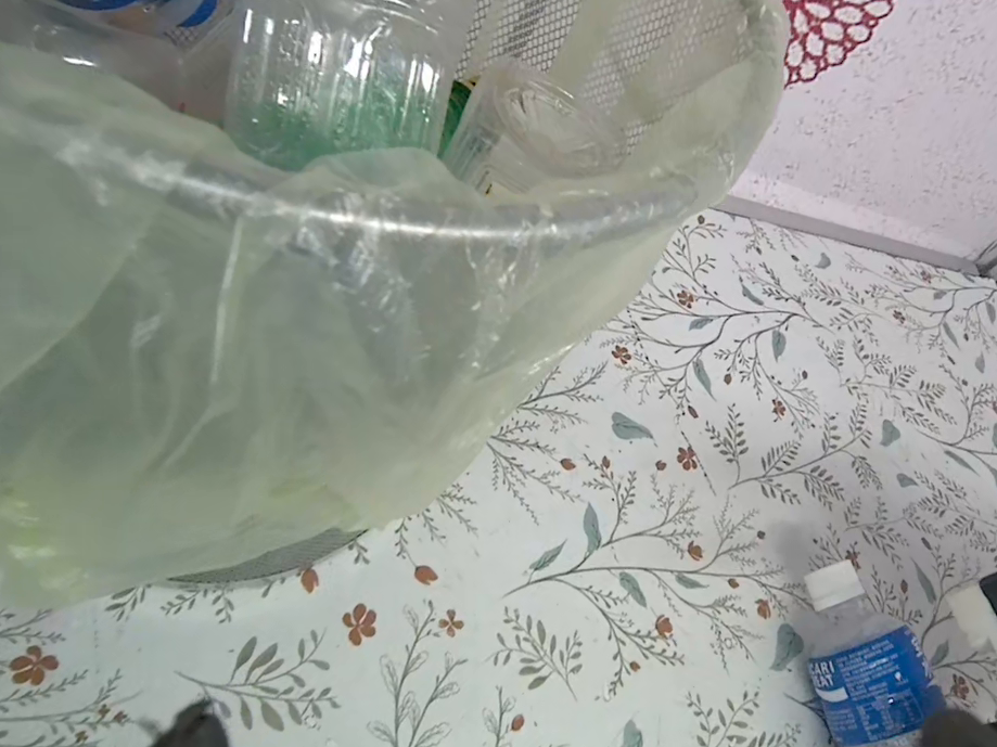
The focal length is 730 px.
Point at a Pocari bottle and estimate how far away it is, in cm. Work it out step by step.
Location: (867, 670)
Opposite edges: (812, 684), (917, 641)
Span in the image = sqrt((917 - 812)**2 + (684 - 641)**2) = 113 px
Physical span ~ 6.2 cm
Distance from the camera = focal length * physical span / span in the image = 730 * 6.2 / 113 = 40.1 cm
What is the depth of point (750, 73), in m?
0.195
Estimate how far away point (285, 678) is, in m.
0.321
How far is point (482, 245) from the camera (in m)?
0.129
